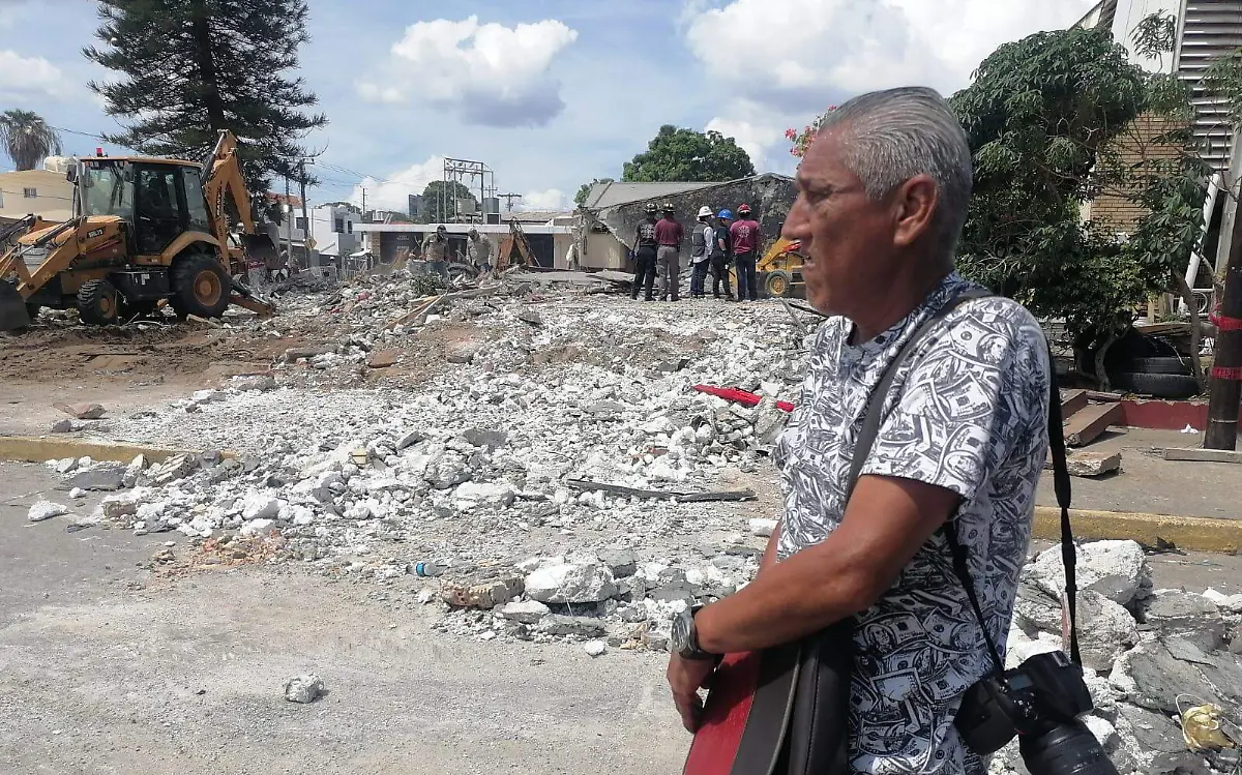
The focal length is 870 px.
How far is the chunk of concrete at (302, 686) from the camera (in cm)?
329.5
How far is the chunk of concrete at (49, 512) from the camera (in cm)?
551.2
